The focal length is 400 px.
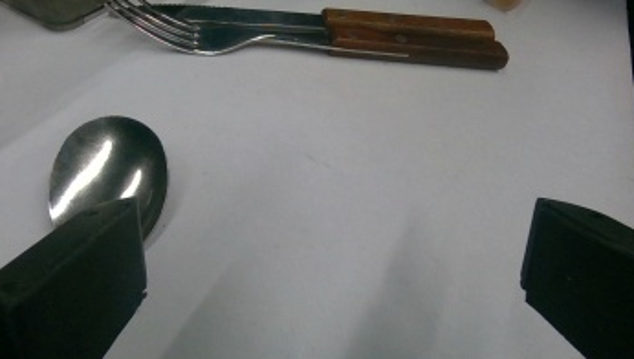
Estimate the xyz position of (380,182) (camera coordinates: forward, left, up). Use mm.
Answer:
(160, -25, -1)

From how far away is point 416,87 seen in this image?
0.664 ft

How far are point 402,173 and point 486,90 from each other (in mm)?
83

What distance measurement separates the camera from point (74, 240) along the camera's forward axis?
6.3 centimetres

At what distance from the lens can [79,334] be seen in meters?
0.061

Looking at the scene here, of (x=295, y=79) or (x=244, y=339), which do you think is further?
(x=295, y=79)

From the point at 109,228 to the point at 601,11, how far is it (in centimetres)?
36.1

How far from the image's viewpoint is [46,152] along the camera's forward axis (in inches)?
5.46

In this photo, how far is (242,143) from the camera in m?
0.158

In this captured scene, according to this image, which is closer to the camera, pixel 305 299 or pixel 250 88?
pixel 305 299

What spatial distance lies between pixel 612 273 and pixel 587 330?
0.040ft

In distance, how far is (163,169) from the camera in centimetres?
13.1

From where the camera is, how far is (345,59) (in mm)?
206

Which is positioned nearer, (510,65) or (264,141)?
(264,141)

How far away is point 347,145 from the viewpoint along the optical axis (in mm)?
169

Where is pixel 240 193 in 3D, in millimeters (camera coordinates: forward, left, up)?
(144, 28, -5)

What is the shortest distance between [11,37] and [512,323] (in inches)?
9.23

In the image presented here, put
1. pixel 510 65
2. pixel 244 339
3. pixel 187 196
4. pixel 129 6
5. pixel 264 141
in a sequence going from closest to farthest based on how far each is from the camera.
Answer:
pixel 244 339 < pixel 187 196 < pixel 264 141 < pixel 129 6 < pixel 510 65

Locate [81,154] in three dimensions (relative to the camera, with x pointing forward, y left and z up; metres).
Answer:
(0.122, 0.075, 0.008)

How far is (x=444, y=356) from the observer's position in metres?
0.122

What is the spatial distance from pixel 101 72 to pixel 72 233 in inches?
5.10

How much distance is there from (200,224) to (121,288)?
61 mm

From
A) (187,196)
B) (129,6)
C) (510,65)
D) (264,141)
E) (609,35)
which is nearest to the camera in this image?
(187,196)
